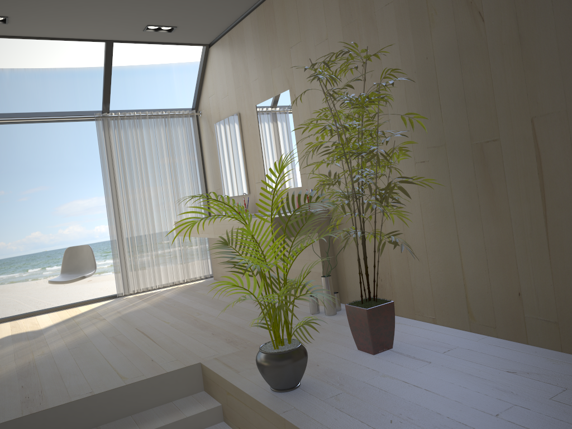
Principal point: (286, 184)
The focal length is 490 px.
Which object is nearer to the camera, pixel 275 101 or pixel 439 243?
pixel 439 243

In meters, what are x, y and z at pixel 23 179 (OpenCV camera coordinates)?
(-7.61, -0.17, 14.36)

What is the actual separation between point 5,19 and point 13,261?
38.1 feet

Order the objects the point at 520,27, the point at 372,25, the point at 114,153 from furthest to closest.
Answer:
1. the point at 114,153
2. the point at 372,25
3. the point at 520,27

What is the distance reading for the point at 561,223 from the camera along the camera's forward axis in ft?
7.79

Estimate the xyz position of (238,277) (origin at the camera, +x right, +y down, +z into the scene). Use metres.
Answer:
(-0.22, 0.43, 2.30)

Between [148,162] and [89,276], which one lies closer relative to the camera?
[89,276]

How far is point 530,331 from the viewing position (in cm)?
257

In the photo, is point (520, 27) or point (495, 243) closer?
point (520, 27)

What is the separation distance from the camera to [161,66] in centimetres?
1591

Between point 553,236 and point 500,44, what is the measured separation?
3.29 ft

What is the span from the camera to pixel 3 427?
246cm

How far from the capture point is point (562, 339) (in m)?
2.43

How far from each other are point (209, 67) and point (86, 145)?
10.7 metres

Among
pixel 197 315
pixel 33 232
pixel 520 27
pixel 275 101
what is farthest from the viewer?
pixel 33 232

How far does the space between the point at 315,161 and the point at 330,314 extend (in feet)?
4.07

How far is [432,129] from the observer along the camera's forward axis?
9.84 feet

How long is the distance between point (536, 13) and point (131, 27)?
12.3 feet

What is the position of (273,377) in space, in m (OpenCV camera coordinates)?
(-0.06, 0.91, 2.34)

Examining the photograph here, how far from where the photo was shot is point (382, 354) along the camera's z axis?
273 centimetres

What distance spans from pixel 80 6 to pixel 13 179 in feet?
38.7

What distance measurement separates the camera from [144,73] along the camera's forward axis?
15758 mm

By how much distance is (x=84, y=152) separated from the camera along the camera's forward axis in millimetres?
15074
